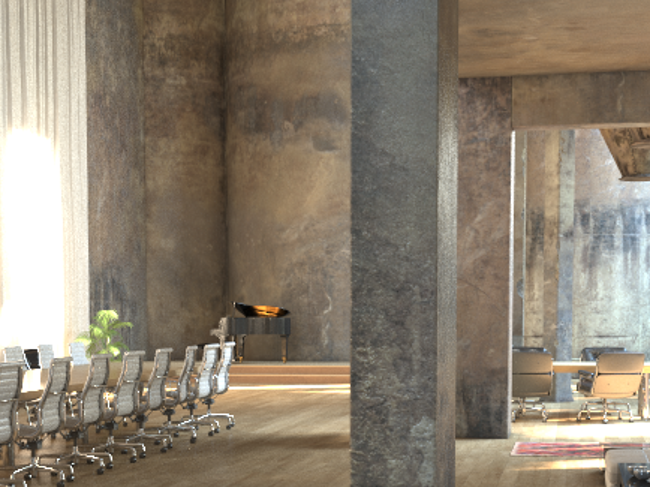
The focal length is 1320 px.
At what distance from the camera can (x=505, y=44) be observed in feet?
41.7

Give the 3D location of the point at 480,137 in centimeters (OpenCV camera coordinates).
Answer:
(165, -111, 1440)

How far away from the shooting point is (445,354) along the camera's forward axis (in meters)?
7.13

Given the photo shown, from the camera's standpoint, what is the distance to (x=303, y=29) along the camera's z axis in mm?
28669

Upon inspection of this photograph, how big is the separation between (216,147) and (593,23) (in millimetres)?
19186

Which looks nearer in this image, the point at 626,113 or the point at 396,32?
the point at 396,32

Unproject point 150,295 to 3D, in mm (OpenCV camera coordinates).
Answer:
(-3878, 1169, 29268)

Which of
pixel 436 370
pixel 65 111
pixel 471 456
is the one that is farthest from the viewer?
pixel 65 111

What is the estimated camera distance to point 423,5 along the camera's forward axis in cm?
679

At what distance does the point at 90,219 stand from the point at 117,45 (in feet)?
13.3

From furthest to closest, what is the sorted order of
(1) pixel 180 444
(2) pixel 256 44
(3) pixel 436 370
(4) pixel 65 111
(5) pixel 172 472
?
(2) pixel 256 44
(4) pixel 65 111
(1) pixel 180 444
(5) pixel 172 472
(3) pixel 436 370

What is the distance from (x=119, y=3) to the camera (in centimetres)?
2803

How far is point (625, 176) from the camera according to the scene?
76.2 feet

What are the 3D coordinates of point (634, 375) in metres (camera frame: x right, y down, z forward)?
(3.78, 1.62, 16.17)

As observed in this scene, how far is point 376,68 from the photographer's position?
6812mm

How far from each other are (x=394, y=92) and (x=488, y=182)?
770cm

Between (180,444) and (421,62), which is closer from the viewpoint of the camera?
(421,62)

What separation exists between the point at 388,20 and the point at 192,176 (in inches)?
917

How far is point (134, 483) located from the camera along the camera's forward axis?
1042cm

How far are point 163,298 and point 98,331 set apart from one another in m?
5.63

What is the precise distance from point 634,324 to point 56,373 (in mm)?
18957

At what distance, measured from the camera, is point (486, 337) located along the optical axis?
14272mm

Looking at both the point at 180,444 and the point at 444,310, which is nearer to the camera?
the point at 444,310
